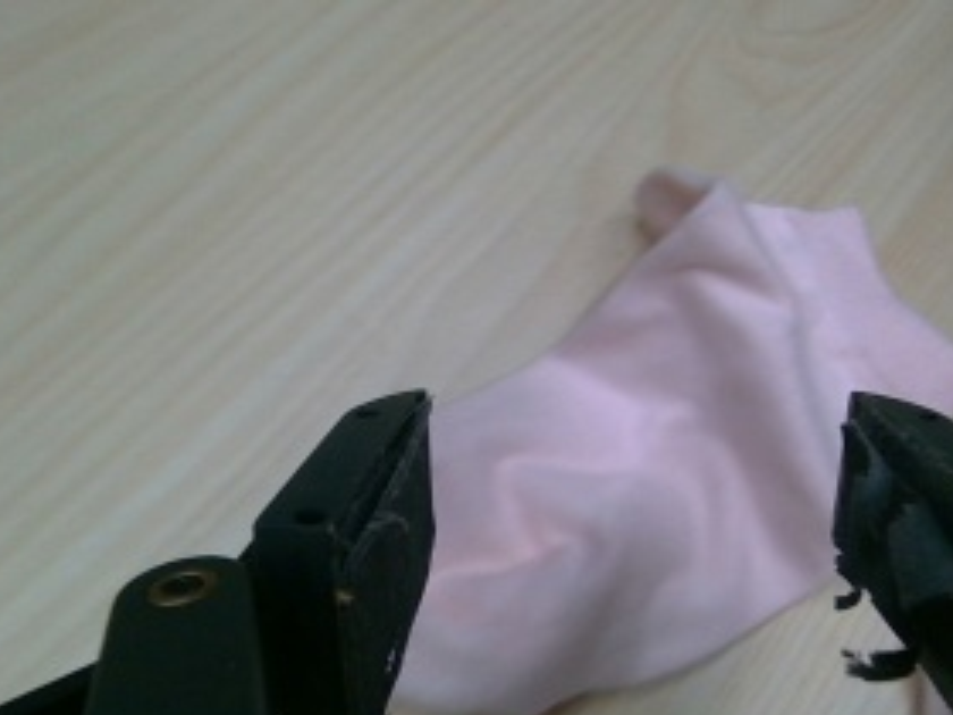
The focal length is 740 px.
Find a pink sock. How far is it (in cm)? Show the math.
Position in the image: (638, 464)
Opposite edges: (528, 365), (787, 601)
Size in pixels = sqrt((787 - 528)^2 + (601 - 365)^2) = 350 px
Actual size: about 7.9 cm
Distance from the camera = focal length * actual size / size in pixels = 740 * 7.9 / 350 = 16.7 cm
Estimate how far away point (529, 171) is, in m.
0.206
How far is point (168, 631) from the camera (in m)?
0.064
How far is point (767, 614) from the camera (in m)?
0.156
